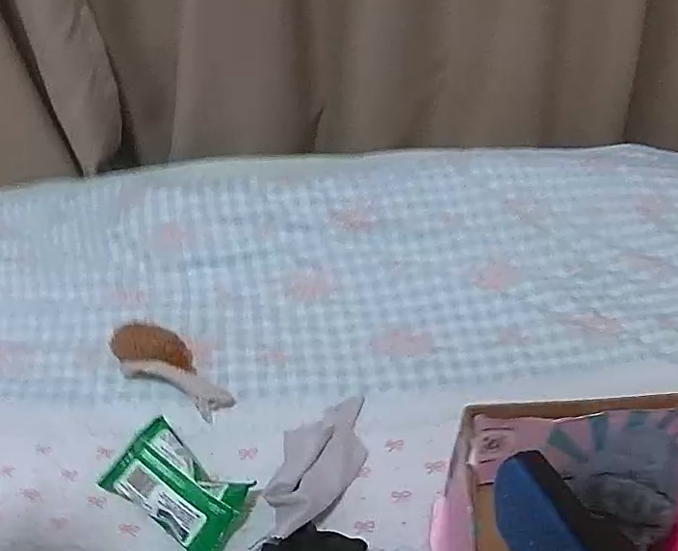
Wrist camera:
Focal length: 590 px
From the camera's viewpoint, the farther of the surface at x=527, y=223 and the surface at x=175, y=523 is the surface at x=527, y=223.
Between the surface at x=271, y=7 and the surface at x=275, y=359, the lens is nearest to the surface at x=275, y=359.
The surface at x=453, y=313 appears at a camera distance of 21.6 in.
The distance from the surface at x=453, y=313 to the surface at x=271, y=7 is 16.8 in.
The Euclidean distance from the surface at x=64, y=282 to the surface at x=275, y=359 measures 9.7 in.
Between the surface at x=64, y=282 and the surface at x=646, y=83, the more distant from the lens is the surface at x=646, y=83.
